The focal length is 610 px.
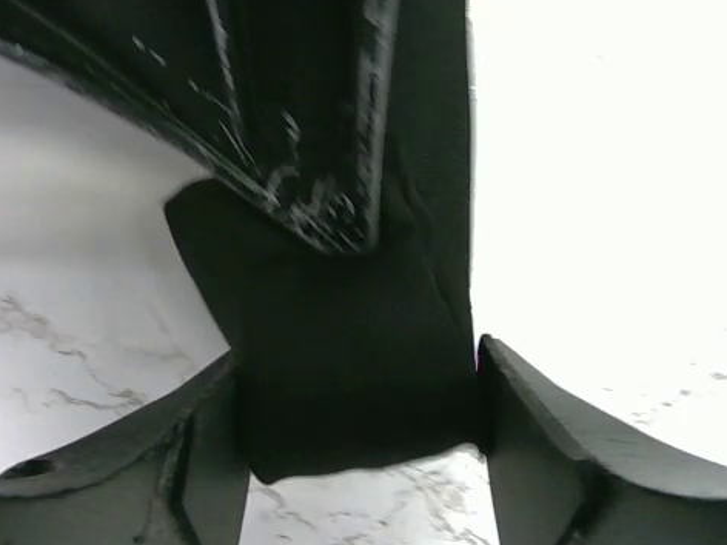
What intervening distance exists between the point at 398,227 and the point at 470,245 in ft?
0.099

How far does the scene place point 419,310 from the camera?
131mm

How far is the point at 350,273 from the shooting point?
0.432 feet

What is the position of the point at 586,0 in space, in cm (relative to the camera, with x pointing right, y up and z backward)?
(5.7, 6.9, -15.3)

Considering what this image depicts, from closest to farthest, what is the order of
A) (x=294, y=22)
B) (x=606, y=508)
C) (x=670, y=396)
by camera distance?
(x=606, y=508)
(x=294, y=22)
(x=670, y=396)

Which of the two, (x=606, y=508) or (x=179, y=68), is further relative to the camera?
(x=179, y=68)

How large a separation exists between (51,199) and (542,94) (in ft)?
0.417

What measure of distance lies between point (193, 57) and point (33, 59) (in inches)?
0.90

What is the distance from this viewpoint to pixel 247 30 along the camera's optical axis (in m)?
0.091

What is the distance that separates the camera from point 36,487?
65mm

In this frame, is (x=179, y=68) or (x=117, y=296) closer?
(x=179, y=68)

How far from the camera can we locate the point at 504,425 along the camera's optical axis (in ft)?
0.383

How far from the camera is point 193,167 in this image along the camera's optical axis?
0.498ft

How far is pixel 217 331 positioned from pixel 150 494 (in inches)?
3.50

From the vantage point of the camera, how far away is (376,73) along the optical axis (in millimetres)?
95

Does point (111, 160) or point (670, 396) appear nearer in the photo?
point (111, 160)

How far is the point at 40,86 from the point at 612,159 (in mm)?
146

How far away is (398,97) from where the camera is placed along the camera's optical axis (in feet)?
0.441

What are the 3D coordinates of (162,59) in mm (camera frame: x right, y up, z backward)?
(-31, 33, -95)

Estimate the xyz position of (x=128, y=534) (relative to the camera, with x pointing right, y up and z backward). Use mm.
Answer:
(-27, -30, -68)

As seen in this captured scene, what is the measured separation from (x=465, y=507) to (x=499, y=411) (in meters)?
0.075

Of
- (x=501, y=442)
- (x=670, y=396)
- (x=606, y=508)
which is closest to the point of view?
(x=606, y=508)

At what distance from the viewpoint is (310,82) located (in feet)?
0.324
